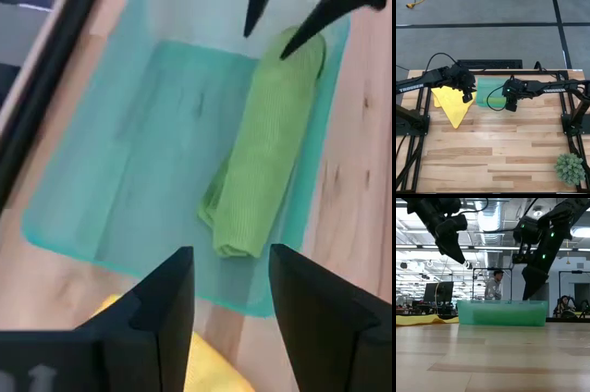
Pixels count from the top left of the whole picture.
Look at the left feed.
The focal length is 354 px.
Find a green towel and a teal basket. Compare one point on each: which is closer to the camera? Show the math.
Green towel: at (265, 163), depth ≈ 26.3 cm
Teal basket: at (117, 186), depth ≈ 31.3 cm
Compare the depths: 26.3 < 31.3
Answer: green towel
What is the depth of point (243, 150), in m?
0.28
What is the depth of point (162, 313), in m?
0.06
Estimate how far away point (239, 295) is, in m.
0.28
